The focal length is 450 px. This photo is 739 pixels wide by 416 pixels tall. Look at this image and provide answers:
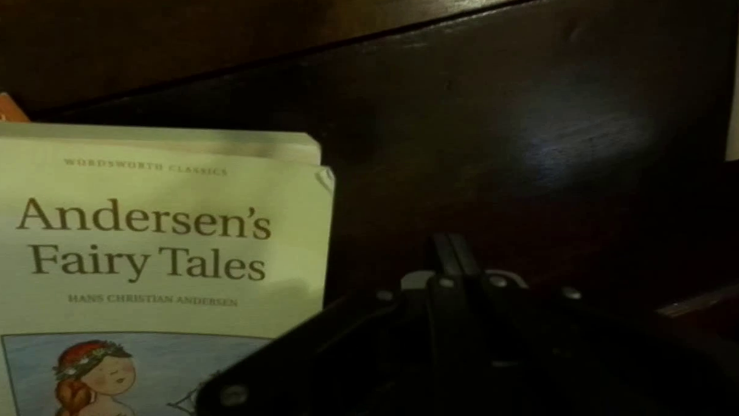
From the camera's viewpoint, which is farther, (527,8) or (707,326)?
(707,326)

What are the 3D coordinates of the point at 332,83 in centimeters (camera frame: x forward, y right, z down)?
(20.4, -1.7, -5.7)

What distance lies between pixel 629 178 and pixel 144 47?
266mm

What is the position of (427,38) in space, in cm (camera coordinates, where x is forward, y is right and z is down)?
(20.6, 2.7, -7.8)

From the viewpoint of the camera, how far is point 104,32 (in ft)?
0.58

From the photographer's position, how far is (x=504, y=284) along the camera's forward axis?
0.13 m

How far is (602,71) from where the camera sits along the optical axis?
23.5cm

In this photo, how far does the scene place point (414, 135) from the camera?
22.4 cm

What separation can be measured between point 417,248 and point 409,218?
2.0 cm

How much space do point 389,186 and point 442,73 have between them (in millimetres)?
61

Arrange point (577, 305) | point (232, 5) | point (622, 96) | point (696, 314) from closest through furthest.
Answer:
point (577, 305), point (232, 5), point (622, 96), point (696, 314)

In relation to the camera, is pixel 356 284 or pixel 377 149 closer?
pixel 377 149

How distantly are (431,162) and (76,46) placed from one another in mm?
163

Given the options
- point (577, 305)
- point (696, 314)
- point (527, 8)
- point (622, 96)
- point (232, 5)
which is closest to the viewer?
point (577, 305)

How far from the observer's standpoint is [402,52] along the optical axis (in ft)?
0.68

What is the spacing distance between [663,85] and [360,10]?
0.576 feet

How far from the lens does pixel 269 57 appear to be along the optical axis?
193 millimetres

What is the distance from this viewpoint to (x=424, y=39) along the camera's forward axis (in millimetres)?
206

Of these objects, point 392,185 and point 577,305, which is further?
point 392,185

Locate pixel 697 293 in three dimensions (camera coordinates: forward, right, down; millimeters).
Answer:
(326, 239, 62)

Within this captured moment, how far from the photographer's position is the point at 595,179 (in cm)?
26.3

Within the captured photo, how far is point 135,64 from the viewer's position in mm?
182

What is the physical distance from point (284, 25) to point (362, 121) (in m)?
0.05
